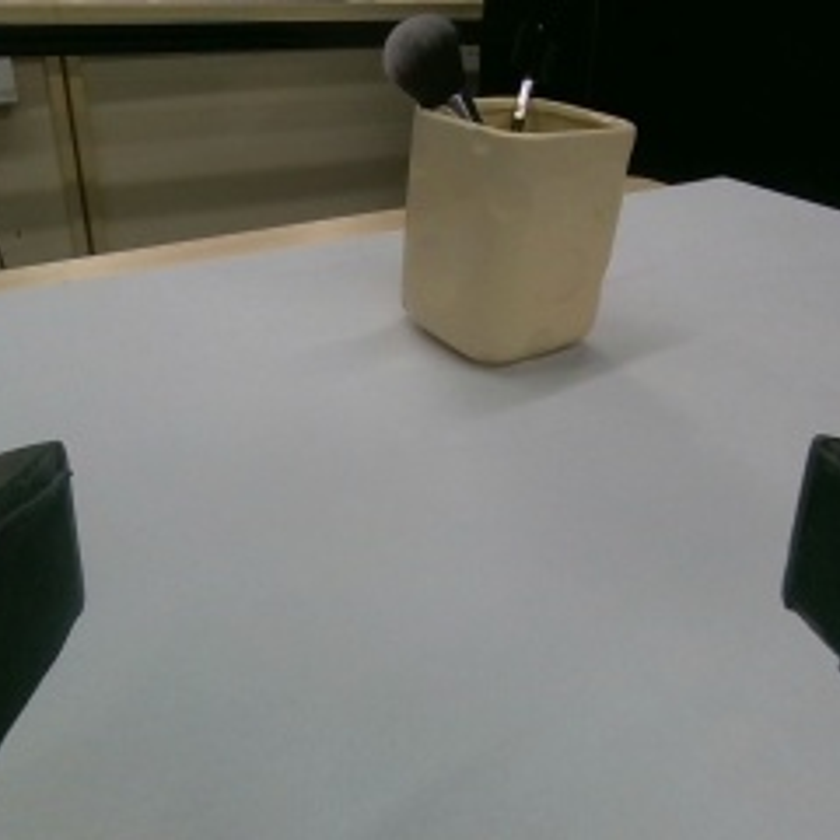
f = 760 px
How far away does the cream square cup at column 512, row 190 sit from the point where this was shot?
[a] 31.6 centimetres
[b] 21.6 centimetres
[a] 31.6 centimetres
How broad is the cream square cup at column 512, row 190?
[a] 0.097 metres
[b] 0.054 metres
[a] 0.097 metres
